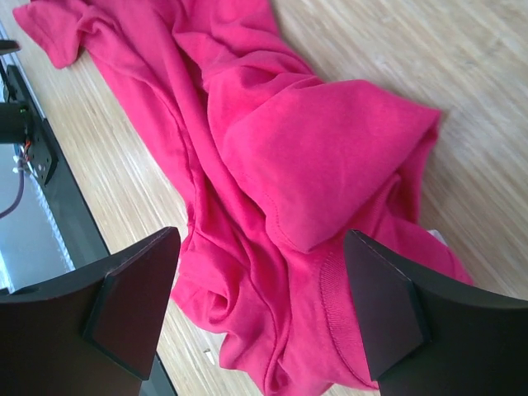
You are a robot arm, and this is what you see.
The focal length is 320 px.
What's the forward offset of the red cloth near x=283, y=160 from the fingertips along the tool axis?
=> 0.046 metres
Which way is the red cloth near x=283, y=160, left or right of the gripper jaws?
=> right
